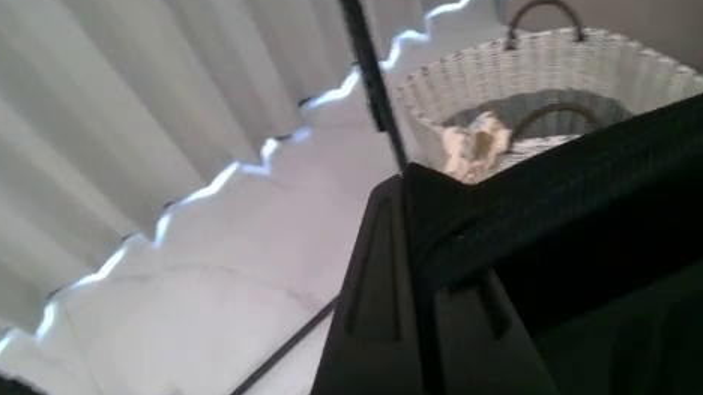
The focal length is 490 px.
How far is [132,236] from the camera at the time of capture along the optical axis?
4.752 feet

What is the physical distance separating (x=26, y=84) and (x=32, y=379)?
0.76 metres

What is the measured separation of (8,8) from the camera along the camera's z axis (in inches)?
38.77

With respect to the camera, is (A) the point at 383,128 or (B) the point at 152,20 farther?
(B) the point at 152,20

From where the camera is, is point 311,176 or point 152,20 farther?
point 311,176

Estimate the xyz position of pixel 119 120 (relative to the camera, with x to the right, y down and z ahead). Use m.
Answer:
(-0.584, -0.194, 1.244)

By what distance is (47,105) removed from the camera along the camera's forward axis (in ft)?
3.67

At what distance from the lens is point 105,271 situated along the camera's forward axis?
1433 millimetres

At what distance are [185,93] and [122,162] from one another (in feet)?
0.81

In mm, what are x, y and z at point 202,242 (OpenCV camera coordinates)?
(-435, 131, 1437)

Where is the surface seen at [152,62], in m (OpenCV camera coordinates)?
(-0.492, -0.336, 1.220)

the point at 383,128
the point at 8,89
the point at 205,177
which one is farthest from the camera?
the point at 205,177

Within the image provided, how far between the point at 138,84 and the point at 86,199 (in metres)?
0.34

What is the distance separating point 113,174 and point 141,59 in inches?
12.58

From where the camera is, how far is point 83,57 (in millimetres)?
1115

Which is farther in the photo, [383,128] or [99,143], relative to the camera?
[99,143]

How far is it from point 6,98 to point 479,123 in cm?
99.7

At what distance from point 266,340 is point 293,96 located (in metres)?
0.76

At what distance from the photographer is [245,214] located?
4.803ft

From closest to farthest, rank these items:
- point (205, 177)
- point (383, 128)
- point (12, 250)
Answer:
point (383, 128) → point (12, 250) → point (205, 177)

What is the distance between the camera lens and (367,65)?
31.69 inches

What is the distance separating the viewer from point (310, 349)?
1.14 m

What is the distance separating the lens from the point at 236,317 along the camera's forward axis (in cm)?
125.0
